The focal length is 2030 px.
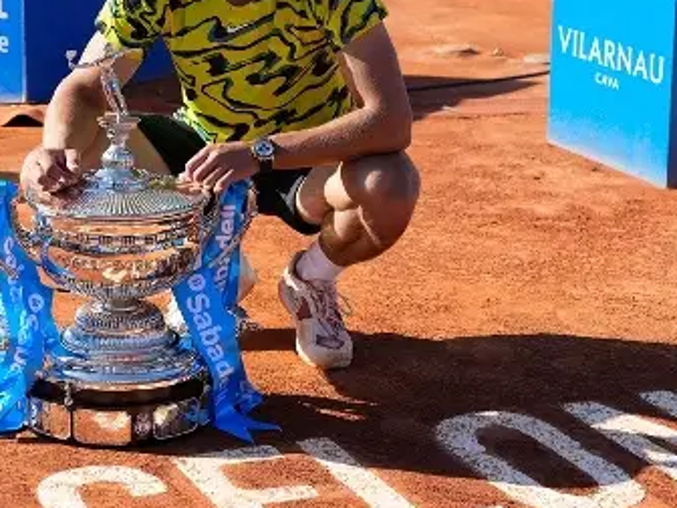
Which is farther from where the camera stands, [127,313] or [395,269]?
[395,269]

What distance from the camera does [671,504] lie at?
462cm

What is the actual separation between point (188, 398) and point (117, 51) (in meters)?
0.88

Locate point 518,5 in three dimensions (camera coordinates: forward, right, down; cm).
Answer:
(1136, 100, -138)

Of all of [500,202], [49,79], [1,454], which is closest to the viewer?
[1,454]

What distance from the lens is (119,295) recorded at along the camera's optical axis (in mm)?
4936

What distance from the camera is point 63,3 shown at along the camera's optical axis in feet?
28.3

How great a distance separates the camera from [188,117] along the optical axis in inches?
216

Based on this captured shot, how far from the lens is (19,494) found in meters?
4.59

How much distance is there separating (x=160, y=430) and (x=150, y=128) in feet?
3.14

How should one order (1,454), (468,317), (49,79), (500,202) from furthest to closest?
(49,79) → (500,202) → (468,317) → (1,454)

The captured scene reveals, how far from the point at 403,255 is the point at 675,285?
874 millimetres

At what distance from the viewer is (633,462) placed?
4.85m

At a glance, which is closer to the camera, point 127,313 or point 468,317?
point 127,313

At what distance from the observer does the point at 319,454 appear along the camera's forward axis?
15.9ft

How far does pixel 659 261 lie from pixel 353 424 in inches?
70.4

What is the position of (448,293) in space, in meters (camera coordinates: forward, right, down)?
(6.15, 0.33, 0.12)

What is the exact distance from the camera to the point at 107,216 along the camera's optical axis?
4718 millimetres

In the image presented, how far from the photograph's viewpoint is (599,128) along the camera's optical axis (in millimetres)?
7730

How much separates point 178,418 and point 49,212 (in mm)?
594

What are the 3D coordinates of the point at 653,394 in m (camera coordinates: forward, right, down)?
(5.29, 0.81, 0.36)

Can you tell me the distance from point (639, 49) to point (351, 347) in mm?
2367

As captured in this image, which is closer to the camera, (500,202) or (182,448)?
(182,448)
